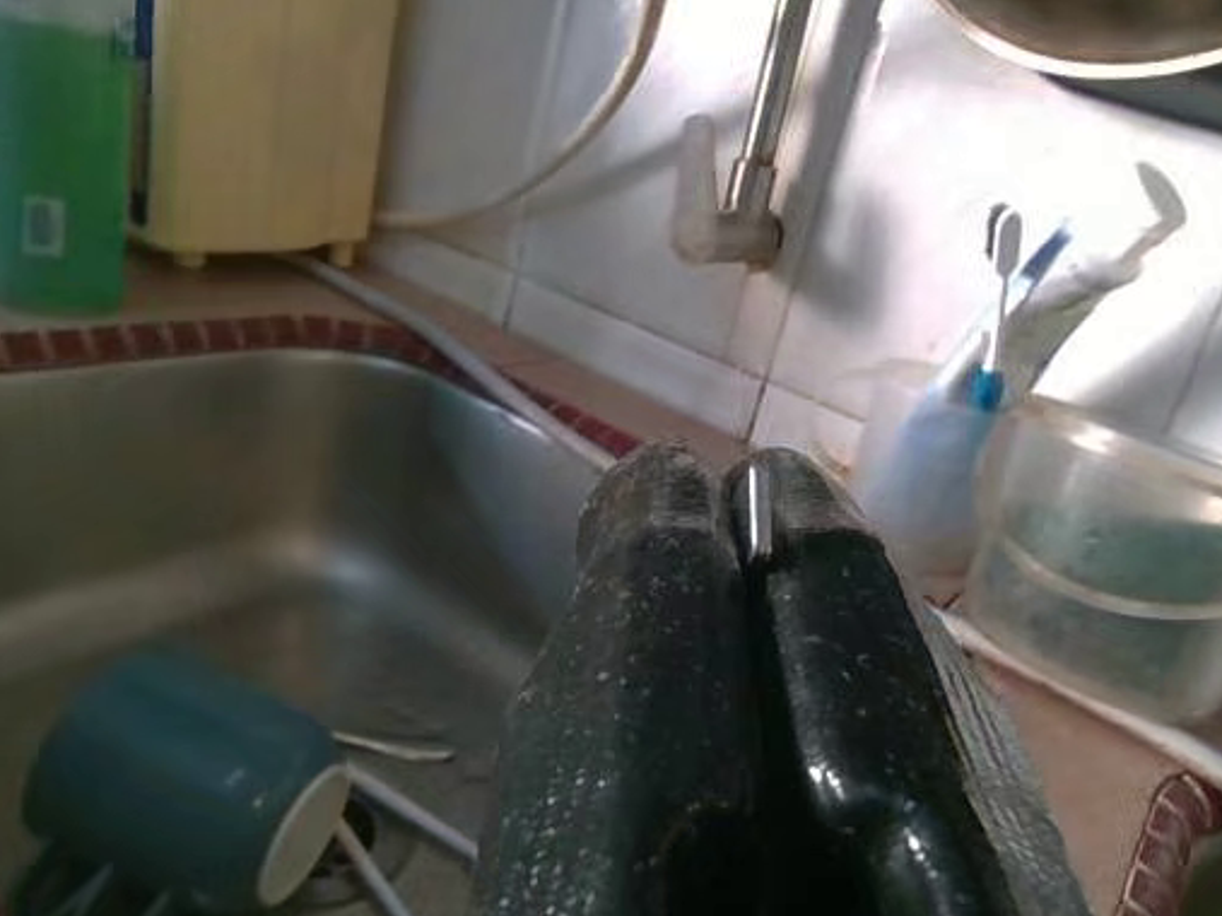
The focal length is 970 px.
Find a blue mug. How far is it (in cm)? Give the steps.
Position in the image: (179, 791)
Opposite edges: (34, 759), (287, 894)
Size in pixels = √((287 - 34)² + (894 - 759)²) = 287 px
Physical size ≈ 10.9 cm
Distance = focal length · physical size / size in pixels = 970 · 10.9 / 287 = 36.8 cm
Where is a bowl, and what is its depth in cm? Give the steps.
Position in the image: (1138, 567)
Opposite edges: (1107, 700), (1200, 454)
Size in pixels = √((1200 - 1107)² + (700 - 454)²) = 263 px
Physical size ≈ 9.5 cm
Distance = focal length · physical size / size in pixels = 970 · 9.5 / 263 = 35.0 cm
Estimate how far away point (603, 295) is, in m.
0.600
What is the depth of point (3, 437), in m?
0.443
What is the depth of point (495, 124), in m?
0.626
